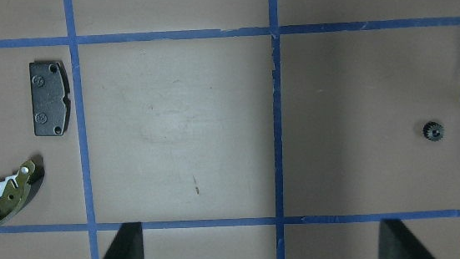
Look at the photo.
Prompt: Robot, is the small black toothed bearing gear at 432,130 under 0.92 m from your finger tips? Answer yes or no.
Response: yes

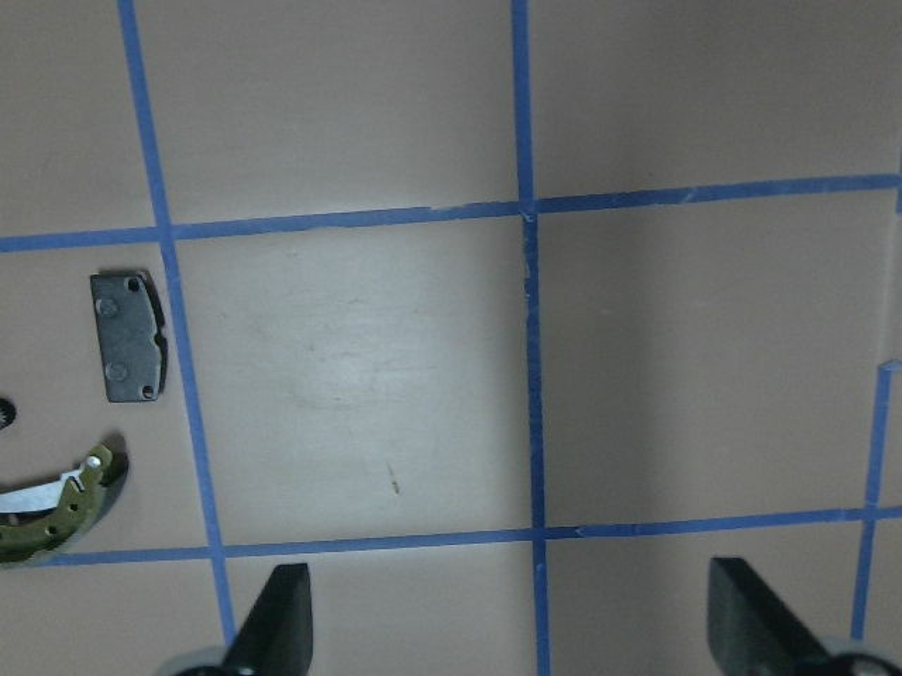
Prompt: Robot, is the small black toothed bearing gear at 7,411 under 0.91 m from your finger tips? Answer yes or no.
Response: yes

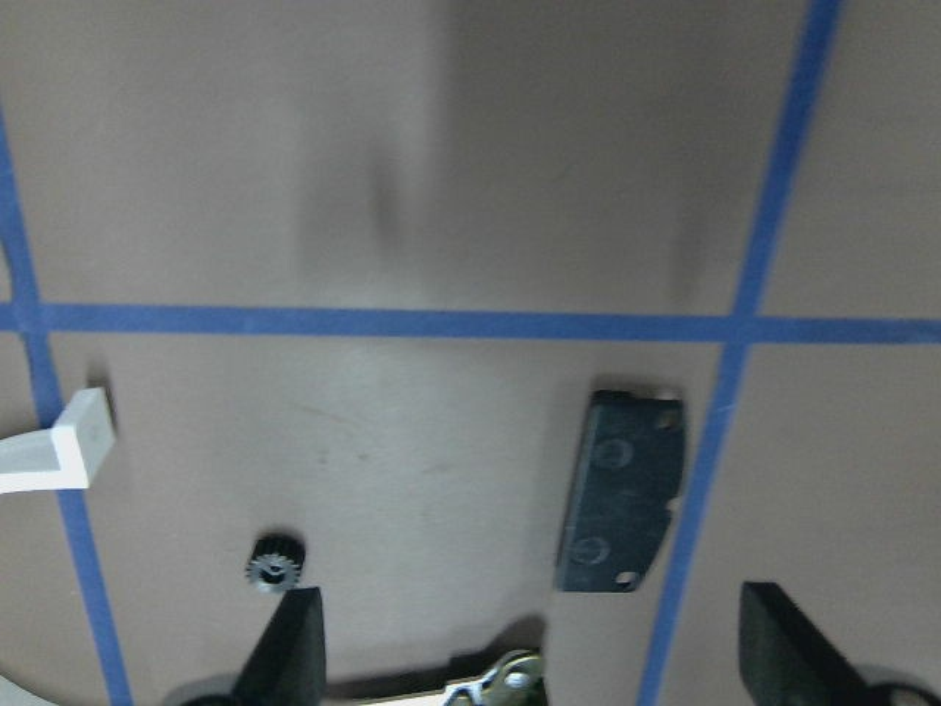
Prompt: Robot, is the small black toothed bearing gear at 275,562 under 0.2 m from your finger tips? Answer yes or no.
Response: yes

